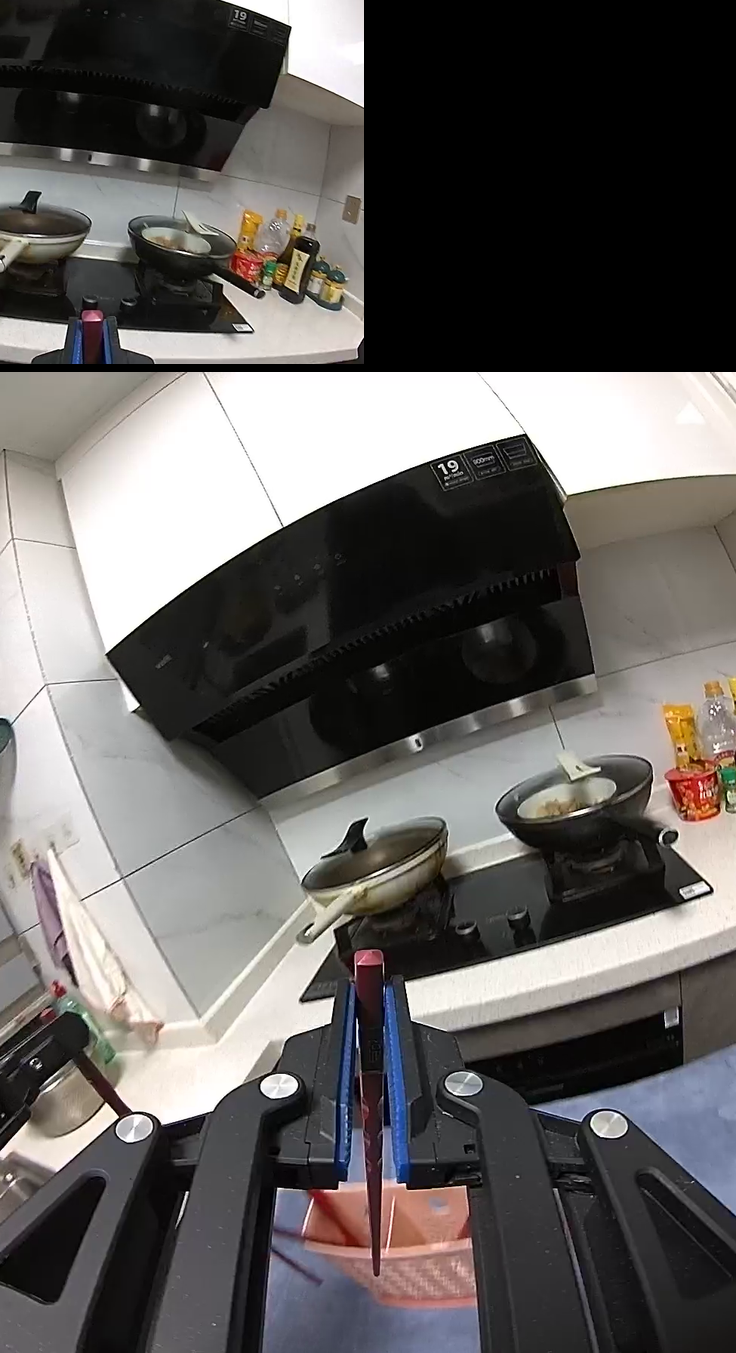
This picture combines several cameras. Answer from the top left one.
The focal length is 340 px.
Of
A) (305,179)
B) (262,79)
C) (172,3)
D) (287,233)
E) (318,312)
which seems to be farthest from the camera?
(305,179)

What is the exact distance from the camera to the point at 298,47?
83.8 cm

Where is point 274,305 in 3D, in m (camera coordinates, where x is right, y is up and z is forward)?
(0.317, -0.381, 1.014)

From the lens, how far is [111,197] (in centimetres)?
114.3

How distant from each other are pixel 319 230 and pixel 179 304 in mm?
801

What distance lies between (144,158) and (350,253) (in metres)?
0.849

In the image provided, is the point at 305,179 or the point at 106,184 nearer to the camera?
the point at 106,184

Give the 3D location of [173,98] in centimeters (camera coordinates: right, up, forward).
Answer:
(-1.7, 24.2, 95.4)

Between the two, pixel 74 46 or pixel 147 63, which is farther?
pixel 147 63

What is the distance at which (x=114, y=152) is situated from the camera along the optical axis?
1045 millimetres

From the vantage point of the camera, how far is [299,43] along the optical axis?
2.750 feet

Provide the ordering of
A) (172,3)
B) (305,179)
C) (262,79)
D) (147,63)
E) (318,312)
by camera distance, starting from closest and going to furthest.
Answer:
1. (172,3)
2. (147,63)
3. (262,79)
4. (318,312)
5. (305,179)

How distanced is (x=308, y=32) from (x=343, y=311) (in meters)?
0.922

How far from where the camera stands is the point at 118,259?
1.134 meters

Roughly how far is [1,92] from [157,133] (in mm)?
479

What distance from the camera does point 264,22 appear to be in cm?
78.0

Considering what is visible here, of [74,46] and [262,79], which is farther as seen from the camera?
[262,79]

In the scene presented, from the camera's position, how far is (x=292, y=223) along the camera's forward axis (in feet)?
4.158

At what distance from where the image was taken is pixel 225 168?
49.37 inches

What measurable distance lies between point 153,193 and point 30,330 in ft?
2.233

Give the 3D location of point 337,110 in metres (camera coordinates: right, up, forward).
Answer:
(0.558, 0.264, 1.084)

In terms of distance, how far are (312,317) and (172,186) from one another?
0.660 meters

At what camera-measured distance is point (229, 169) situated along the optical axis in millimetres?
1259
